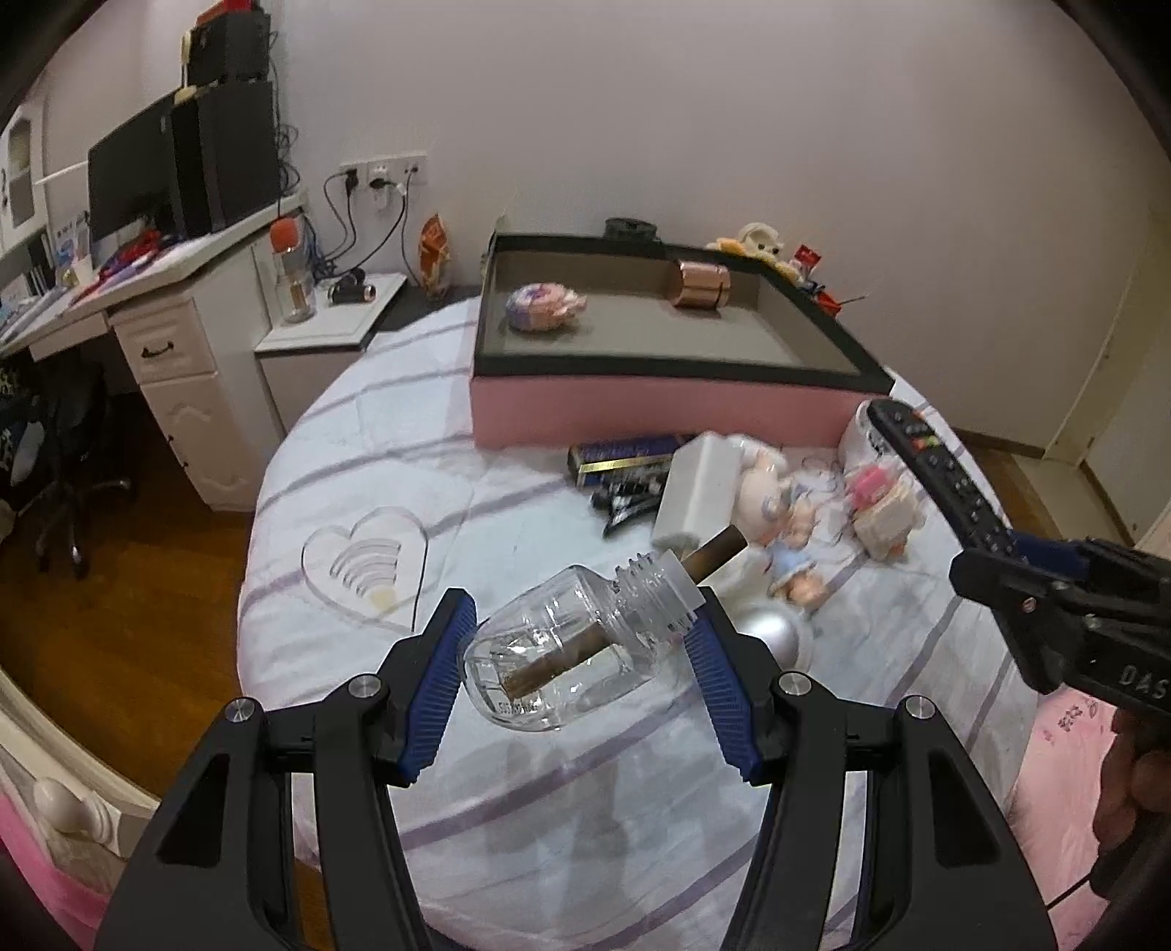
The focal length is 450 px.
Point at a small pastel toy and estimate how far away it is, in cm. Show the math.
Location: (539, 309)
Edges: (505, 309), (585, 304)
Apparent size = sqrt((585 - 505)^2 + (309 - 304)^2) = 80 px
True size ≈ 6.3 cm
Distance = focal length * true size / apparent size = 450 * 6.3 / 80 = 35.4 cm
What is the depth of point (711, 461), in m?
0.20
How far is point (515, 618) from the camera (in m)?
0.11
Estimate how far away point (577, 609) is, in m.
0.10
